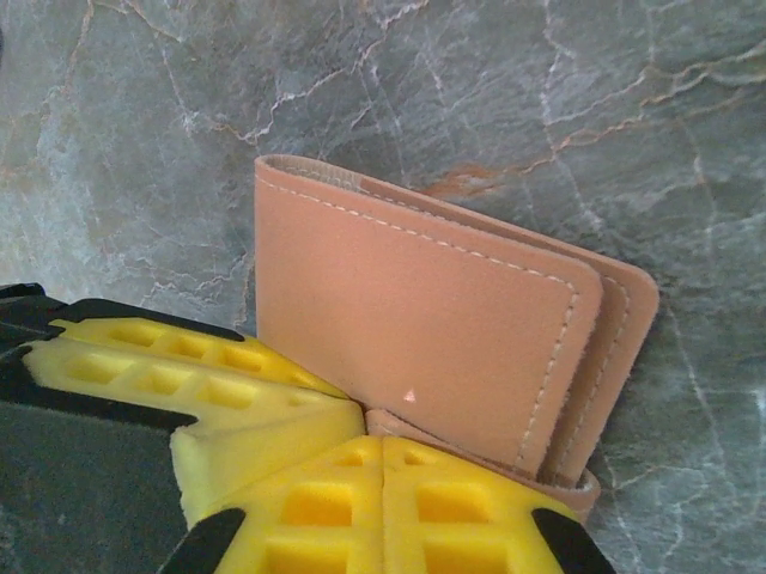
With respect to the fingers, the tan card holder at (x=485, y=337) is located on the right.
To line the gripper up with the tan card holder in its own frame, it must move 3.1 cm up.
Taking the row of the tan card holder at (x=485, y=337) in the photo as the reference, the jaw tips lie below it.
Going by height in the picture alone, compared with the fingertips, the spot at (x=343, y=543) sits lower.
